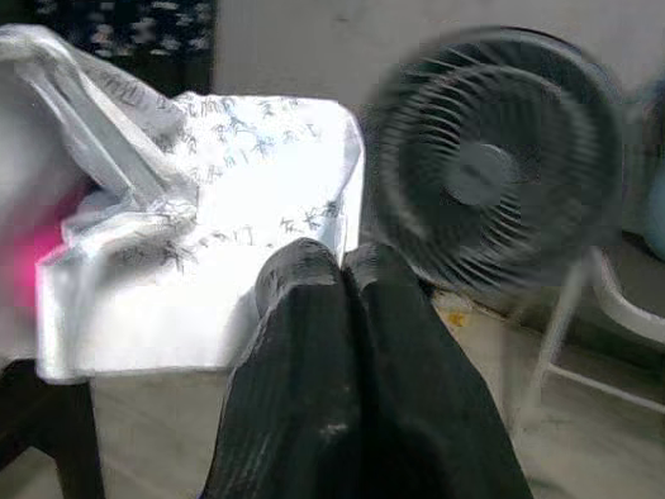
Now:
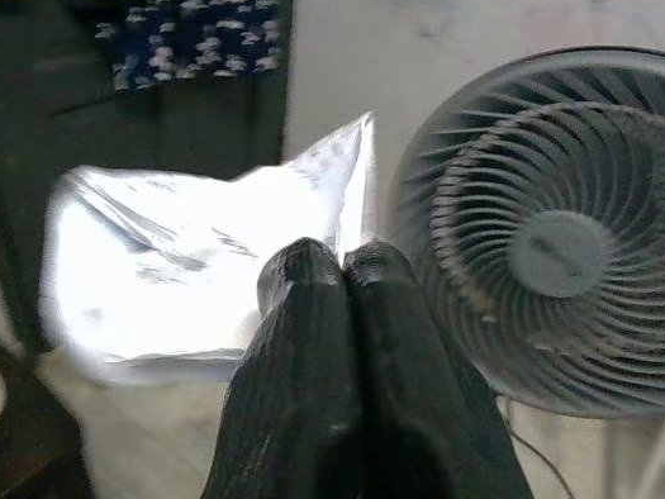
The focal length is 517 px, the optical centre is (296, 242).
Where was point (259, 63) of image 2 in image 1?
[191, 44]
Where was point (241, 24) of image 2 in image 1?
[175, 6]
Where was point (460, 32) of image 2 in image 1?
[372, 20]
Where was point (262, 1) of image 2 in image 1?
out of view
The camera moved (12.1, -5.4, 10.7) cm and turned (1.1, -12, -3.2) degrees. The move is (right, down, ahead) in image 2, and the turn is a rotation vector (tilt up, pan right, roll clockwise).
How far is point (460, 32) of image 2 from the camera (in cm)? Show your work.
Same point in image 1: (372, 20)
Lens distortion: small
Without the rotation = (372, 20) rotated by (-1.1, 12, 3.2) degrees = (500, 27)
Parallax in x = 500 - 460 = 40 px
Pixels from centre = 500 - 296 = 204 px
Depth = (focal length * move right - pixels from centre * move ahead) / parallax = (517 * 12.1 - 204 * 10.7) / 40 = (6255.7 - 2182.8) / 40 = 4072.9 / 40 = 101.8 cm
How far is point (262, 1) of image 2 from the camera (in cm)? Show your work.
Same point in image 1: out of view, so can't triangulate
Estimated depth: about 98.9 cm
